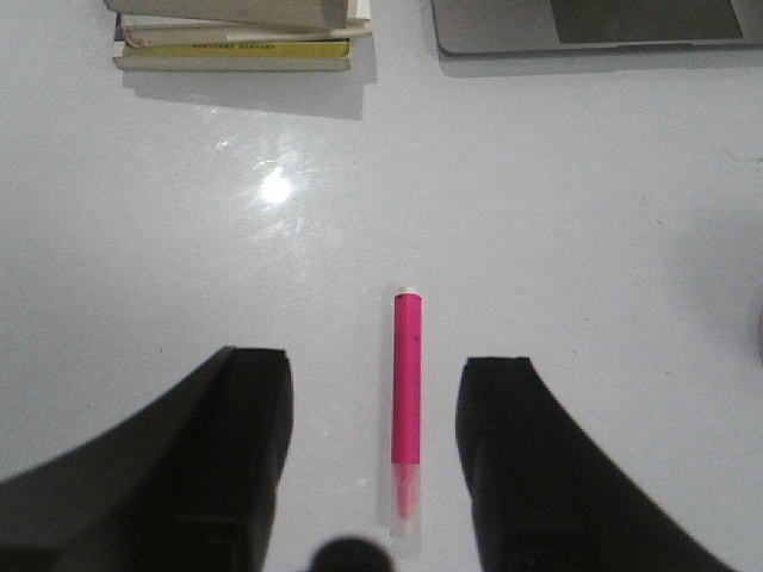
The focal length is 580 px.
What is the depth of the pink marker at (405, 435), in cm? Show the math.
Actual size ≈ 13.1 cm
Edge pixels: (405, 536), (407, 289)
Apparent size = √((407 − 405)² + (536 − 289)²) = 247 px
Depth = focal length × actual size / apparent size = 580 × 13.1 / 247 = 30.8 cm
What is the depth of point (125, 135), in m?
0.378
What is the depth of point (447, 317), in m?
0.348
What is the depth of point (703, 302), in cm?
36.0
